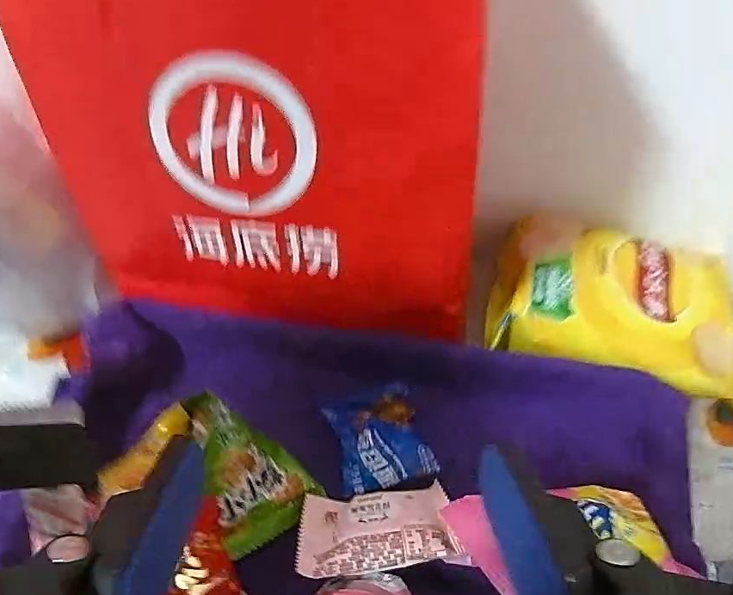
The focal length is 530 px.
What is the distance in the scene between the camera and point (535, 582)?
0.08 meters

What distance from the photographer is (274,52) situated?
0.642ft

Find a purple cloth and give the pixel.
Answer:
(575, 396)

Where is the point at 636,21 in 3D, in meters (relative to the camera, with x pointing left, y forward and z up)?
(-0.154, 0.243, 0.156)

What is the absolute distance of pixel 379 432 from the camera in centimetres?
27.7

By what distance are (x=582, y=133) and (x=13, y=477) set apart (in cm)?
33.7

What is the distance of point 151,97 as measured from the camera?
0.22 m

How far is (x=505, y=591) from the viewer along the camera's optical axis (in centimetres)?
18.1

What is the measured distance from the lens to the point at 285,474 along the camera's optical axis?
25.9 centimetres

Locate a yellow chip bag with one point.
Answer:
(618, 302)

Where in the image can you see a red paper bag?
(274,113)

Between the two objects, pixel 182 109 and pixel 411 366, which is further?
pixel 411 366

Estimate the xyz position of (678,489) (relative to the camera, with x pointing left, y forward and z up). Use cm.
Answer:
(-16.5, 23.1, -9.9)

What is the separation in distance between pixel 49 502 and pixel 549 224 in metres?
0.33

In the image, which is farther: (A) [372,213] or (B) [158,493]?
(A) [372,213]

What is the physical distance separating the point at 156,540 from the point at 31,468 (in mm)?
68

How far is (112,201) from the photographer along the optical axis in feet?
0.90

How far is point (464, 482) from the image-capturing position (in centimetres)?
26.7

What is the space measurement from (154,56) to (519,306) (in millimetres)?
234

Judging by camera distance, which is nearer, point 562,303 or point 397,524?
point 397,524
